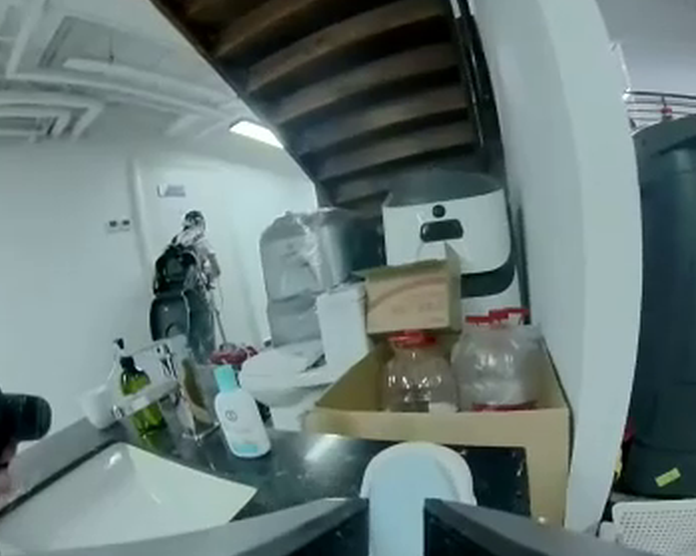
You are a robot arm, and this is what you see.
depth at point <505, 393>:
0.727 metres
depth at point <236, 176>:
3.419 metres
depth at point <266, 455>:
0.360 metres
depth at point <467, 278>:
1.095 metres
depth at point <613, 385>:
0.359 metres
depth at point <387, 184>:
2.314 metres
